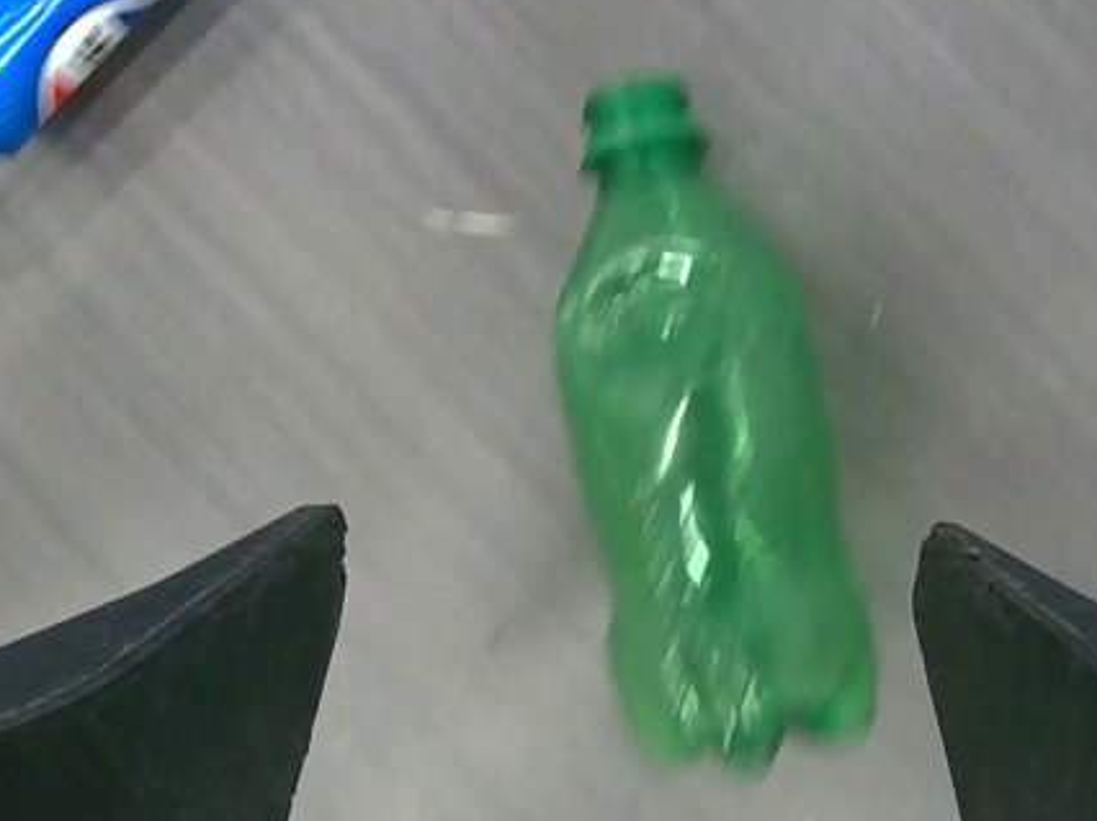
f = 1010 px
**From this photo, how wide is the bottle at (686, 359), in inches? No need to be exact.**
2 in

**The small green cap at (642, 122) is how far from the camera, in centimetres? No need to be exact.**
24 cm

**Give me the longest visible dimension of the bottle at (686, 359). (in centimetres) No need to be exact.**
16 cm

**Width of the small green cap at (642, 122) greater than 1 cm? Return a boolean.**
True

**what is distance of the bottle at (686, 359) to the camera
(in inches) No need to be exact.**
9 in

